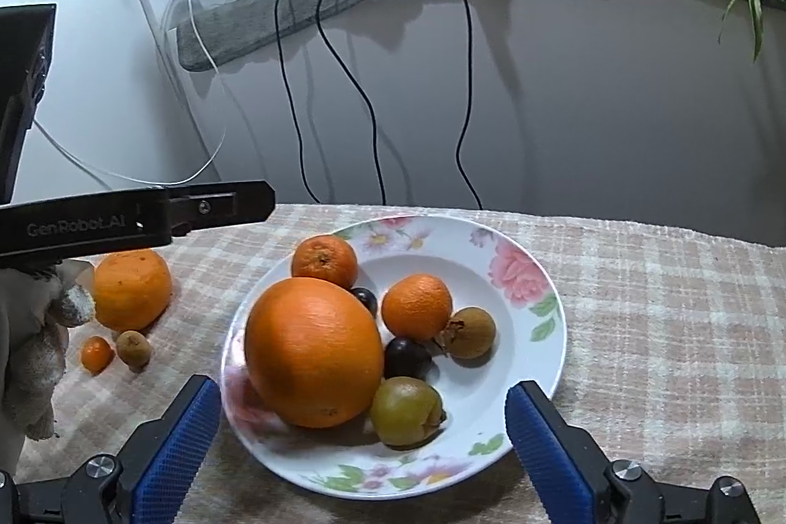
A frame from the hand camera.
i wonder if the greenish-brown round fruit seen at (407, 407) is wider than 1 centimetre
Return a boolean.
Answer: true
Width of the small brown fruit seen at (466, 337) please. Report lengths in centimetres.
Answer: 2.8
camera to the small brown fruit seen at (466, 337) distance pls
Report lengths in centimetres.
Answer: 19.7
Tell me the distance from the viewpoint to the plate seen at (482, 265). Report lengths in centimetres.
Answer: 23.2
